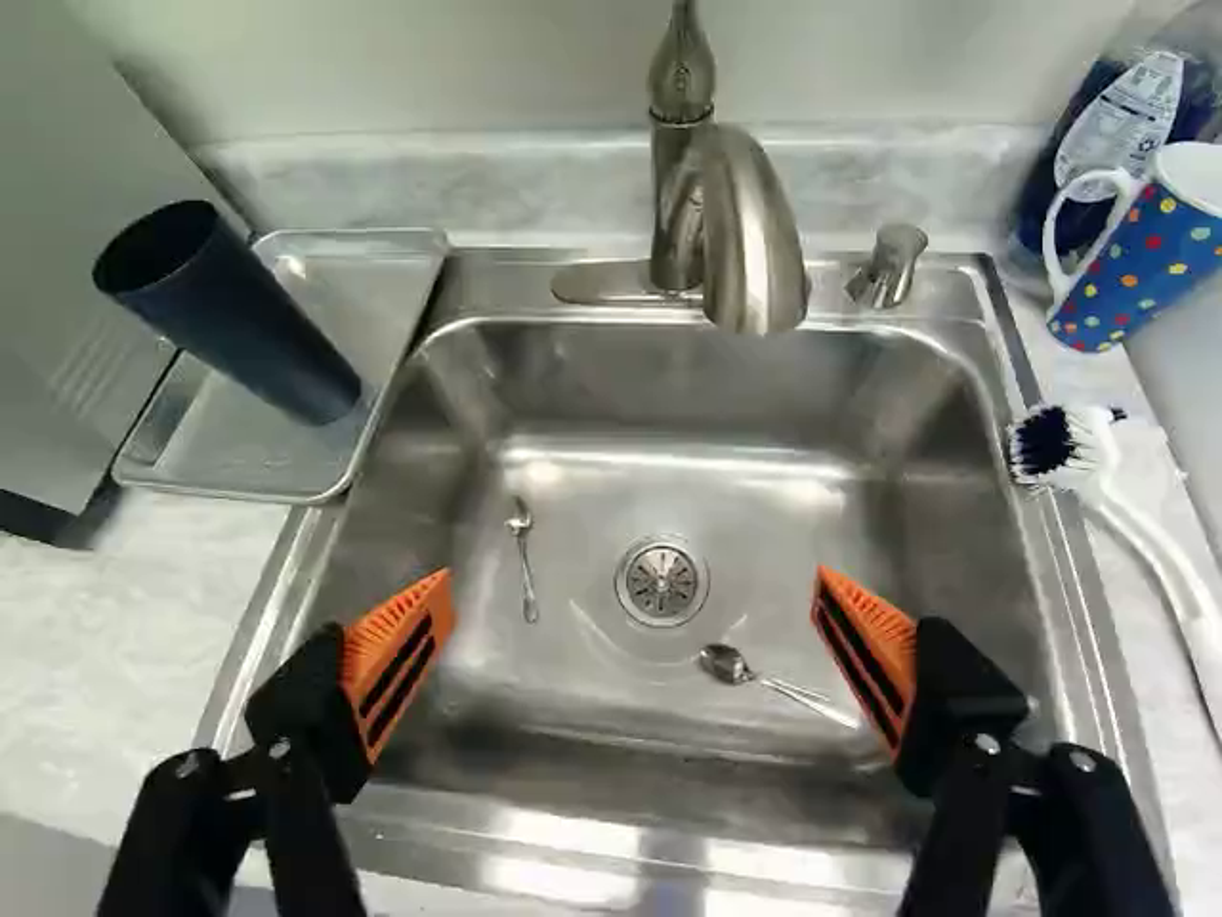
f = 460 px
**From the viewpoint of someone facing the lens, which side is the faucet on when compared to the dark blue cup, left or right?**
left

**If the frame stays fixed, which way must the picture move to put the dark blue cup in the centre, right or left?**
right

**Trimming one side off the image so that the shallow grey rectangular tray at (205, 438) stays in, which side goes, the right or left?**
right

